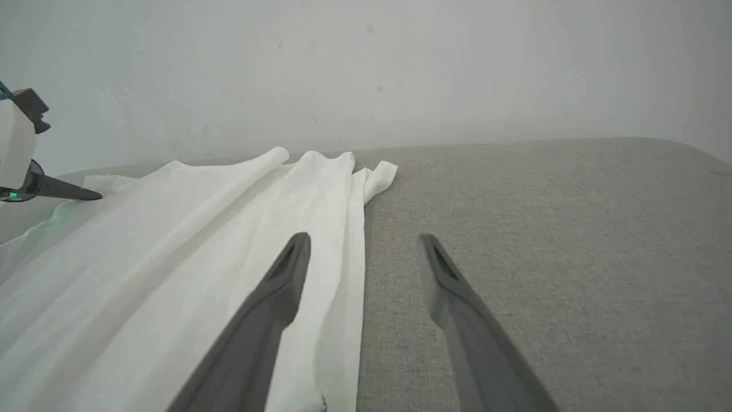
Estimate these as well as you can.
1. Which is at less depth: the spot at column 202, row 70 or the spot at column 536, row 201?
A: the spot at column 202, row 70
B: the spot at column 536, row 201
B: the spot at column 536, row 201
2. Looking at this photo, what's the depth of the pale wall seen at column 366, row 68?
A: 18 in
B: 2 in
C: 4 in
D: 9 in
A: 18 in
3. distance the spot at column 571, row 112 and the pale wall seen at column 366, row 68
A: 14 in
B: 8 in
A: 14 in
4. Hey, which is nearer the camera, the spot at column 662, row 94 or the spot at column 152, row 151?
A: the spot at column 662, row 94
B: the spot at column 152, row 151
A: the spot at column 662, row 94
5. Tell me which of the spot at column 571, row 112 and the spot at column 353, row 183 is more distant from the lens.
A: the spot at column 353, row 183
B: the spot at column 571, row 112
B: the spot at column 571, row 112
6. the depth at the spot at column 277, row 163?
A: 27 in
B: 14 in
B: 14 in
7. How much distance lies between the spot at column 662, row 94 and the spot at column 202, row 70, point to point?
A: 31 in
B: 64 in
A: 31 in
